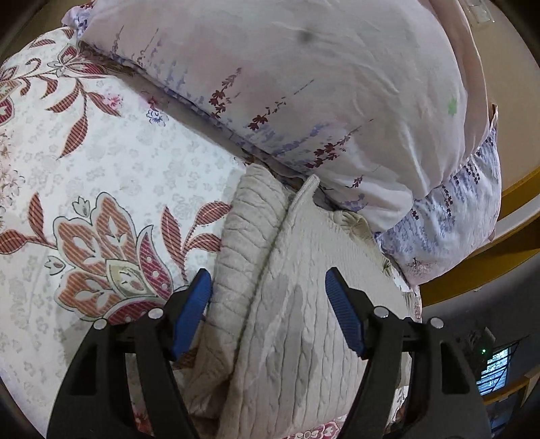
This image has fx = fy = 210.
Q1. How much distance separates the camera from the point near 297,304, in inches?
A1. Seen from the camera, the point near 297,304 lies at a depth of 5.8 in.

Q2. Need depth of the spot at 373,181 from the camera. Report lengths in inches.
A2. Seen from the camera, the spot at 373,181 lies at a depth of 8.3 in.

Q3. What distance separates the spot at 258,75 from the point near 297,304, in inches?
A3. The segment joining the spot at 258,75 and the point near 297,304 has a length of 6.7 in.

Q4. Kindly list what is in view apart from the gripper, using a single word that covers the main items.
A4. Fabrics

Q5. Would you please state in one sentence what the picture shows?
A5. The picture shows a black two-fingered gripper positioned over a folded cream-coloured fabric item on floral-patterned bedding.

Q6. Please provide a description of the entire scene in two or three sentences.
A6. Two black gripper fingers extend from the bottom of the view over a folded, cream-coloured piece of soft fabric. It rests on pale bedding printed with reddish-brown leaves and flowers, and more bulky floral-patterned fabric is bunched up behind it. A dark area and a yellowish-brown edge are visible at the right.

